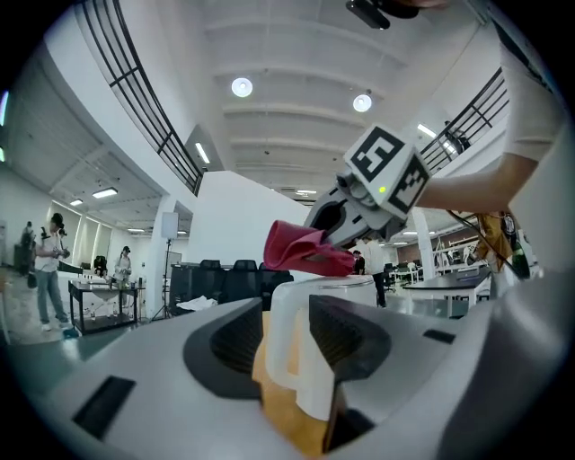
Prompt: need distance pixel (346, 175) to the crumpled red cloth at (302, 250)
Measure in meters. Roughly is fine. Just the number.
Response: 0.1

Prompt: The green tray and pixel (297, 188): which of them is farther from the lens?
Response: Not in this picture

